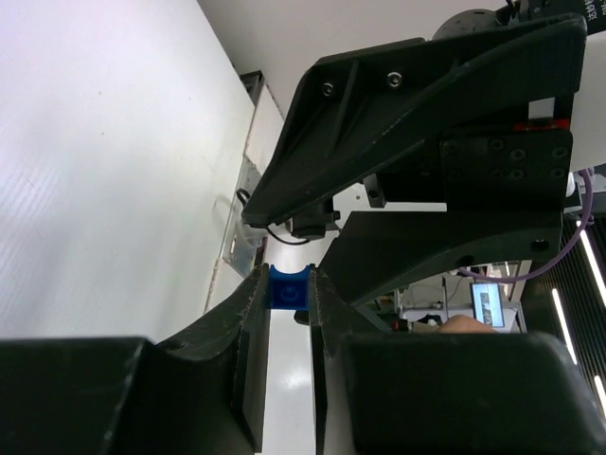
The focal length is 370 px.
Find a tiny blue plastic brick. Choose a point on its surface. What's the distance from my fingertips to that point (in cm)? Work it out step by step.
Where the fingertips would meet: pixel (289, 274), depth ≈ 14.9 cm
Tiny blue plastic brick: pixel (287, 286), depth ≈ 14.1 cm
Ahead = object depth − fingertip depth = 14.1 − 14.9 = -0.8 cm
Right of the fingertips ≈ -0.1 cm
Down from the fingertips ≈ 0.4 cm
Straight-line distance = √(ahead² + right² + down²) = √((-0.8)² + (-0.1)² + 0.4²) = 0.9 cm
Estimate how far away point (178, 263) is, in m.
0.46
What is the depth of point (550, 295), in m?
4.13
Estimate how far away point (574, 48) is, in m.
0.12
